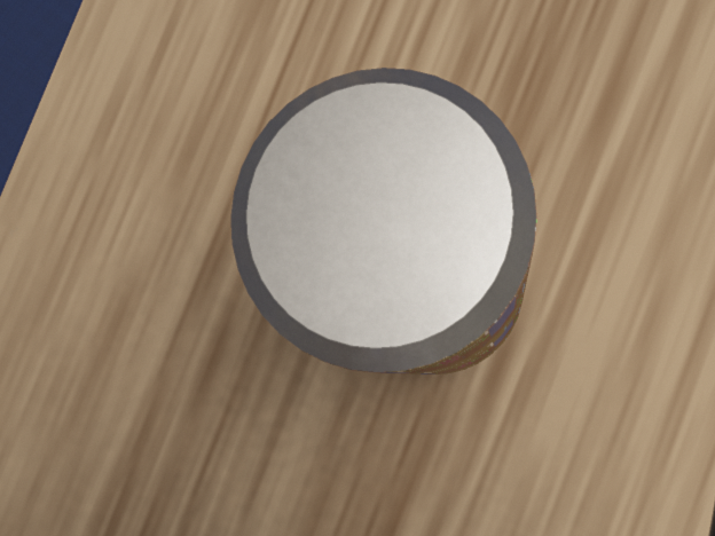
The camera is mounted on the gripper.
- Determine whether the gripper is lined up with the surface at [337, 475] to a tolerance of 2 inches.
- No
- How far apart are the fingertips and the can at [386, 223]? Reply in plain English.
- Straight-line range from the fingertips to the can at [386, 223]: 3.1 inches.
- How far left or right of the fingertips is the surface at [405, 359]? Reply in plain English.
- With respect to the gripper tips, the lateral displacement of the surface at [405, 359] is 0.3 inches to the right.
